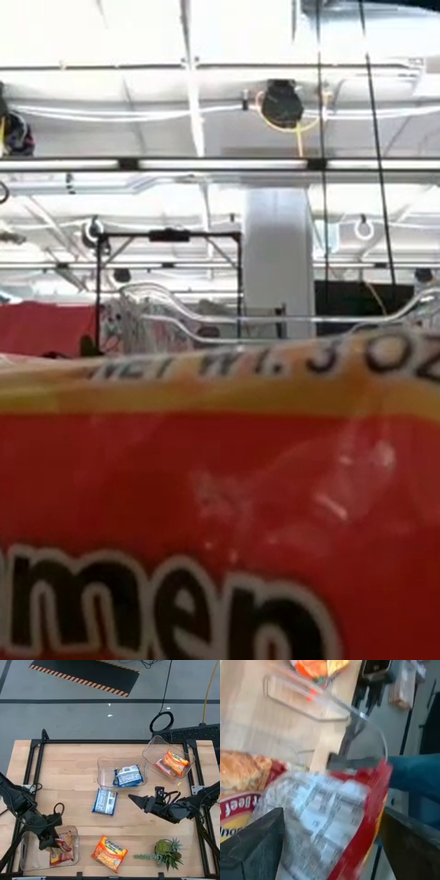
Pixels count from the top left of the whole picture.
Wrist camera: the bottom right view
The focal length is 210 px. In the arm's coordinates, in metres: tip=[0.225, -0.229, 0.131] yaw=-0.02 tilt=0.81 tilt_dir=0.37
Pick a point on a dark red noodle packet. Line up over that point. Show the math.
Dark red noodle packet: pixel (323, 808)
Going straight down, the gripper lands at: (250, 799)
Error right in the image: about -0.010 m, ignoring height (the point only appears right of the landing spot because of the viewpoint)
Error up in the image: about 0.008 m, ignoring height (the point only appears below the landing spot because of the viewpoint)
Image right, in the arm's axes = (cos(yaw), sin(yaw)) = (cos(-0.02), sin(-0.02)) = (1.000, -0.020)
Image up, in the arm's axes = (-sin(yaw), cos(yaw)) = (0.020, 1.000)
Move = error right * image right + error up * image up = -0.010 * (1.000, -0.020) + 0.008 * (0.020, 1.000) = (-0.010, 0.008) m
Target = tip + move = (0.225, -0.229) + (-0.010, 0.008) = (0.215, -0.221) m
Distance to move = sqrt((-0.010)^2 + 0.008^2) = 0.013 m
Lined up already (within 0.02 m)? 0.013 < 0.02, so yes
